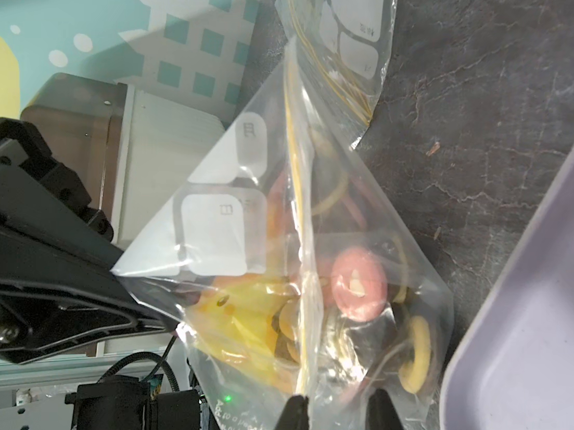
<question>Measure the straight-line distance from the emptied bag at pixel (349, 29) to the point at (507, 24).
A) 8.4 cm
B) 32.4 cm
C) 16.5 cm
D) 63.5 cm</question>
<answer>A</answer>
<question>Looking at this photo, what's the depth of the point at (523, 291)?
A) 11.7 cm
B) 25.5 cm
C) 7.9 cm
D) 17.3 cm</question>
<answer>A</answer>
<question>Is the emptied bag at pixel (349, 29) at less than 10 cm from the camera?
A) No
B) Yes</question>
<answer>A</answer>
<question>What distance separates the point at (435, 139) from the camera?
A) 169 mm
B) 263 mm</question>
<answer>A</answer>
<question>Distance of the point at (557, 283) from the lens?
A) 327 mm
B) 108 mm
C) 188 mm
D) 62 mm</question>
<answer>B</answer>
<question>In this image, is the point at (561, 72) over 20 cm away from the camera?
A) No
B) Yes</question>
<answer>A</answer>
